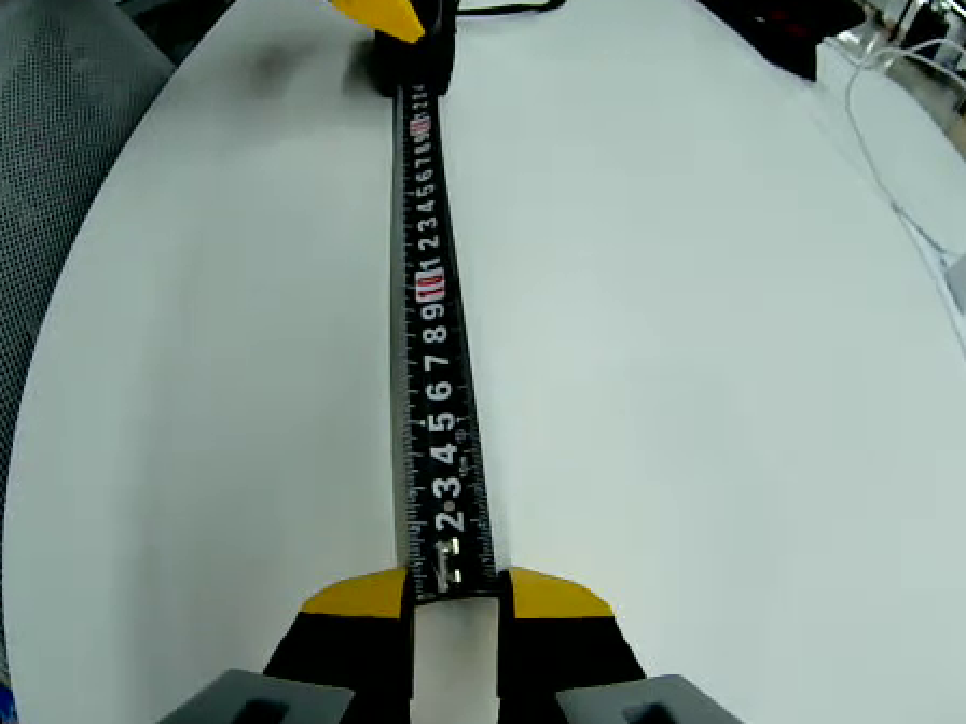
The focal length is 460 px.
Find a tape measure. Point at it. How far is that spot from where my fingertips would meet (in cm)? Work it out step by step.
Where the fingertips would meet: pixel (473, 551), depth: about 12.5 cm
Tape measure: pixel (449, 559), depth: about 11.0 cm
Ahead = object depth - fingertip depth = 11.0 - 12.5 = -1.5 cm
Right of the fingertips: about -0.7 cm
Down from the fingertips: about -0.5 cm
Straight-line distance = sqrt(ahead^2 + right^2 + down^2) = sqrt((-1.5)^2 + (-0.7)^2 + (-0.5)^2) = 1.7 cm
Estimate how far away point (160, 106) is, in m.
0.243
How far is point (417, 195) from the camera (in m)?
0.185
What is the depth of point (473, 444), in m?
0.127
